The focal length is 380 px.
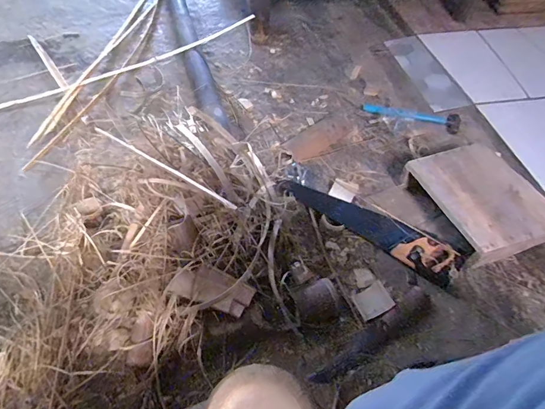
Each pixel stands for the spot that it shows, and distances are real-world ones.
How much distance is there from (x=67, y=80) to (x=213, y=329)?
96.5cm

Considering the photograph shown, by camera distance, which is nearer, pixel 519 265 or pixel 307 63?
pixel 519 265

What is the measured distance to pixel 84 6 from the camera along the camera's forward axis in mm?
1447

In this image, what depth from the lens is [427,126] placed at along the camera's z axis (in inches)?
45.62

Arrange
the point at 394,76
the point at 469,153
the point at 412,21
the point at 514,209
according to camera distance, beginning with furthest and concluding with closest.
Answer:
the point at 412,21 → the point at 394,76 → the point at 469,153 → the point at 514,209

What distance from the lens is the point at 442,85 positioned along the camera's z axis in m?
1.22

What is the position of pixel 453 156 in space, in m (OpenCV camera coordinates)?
(0.444, -0.120, 0.981)

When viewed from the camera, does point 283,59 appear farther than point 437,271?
Yes

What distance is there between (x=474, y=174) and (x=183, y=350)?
2.489 ft

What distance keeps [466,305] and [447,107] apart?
0.62 meters

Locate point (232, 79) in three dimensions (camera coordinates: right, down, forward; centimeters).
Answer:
(-13.7, -41.4, 124.8)

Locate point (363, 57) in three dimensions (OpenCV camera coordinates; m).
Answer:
(0.319, -0.523, 1.378)

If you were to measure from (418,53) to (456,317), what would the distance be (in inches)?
35.35

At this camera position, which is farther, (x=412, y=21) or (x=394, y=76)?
(x=412, y=21)

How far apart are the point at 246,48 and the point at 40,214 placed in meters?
0.89

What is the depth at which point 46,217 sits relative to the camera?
88.6 cm

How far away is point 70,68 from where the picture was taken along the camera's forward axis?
1226 millimetres

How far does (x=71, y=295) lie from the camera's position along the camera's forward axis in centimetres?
74.9

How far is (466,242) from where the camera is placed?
2.950ft

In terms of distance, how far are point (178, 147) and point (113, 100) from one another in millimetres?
525

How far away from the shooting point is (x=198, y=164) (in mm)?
769

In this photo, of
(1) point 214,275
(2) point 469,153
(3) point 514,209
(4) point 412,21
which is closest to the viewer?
(1) point 214,275

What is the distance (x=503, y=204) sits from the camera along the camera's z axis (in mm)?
872
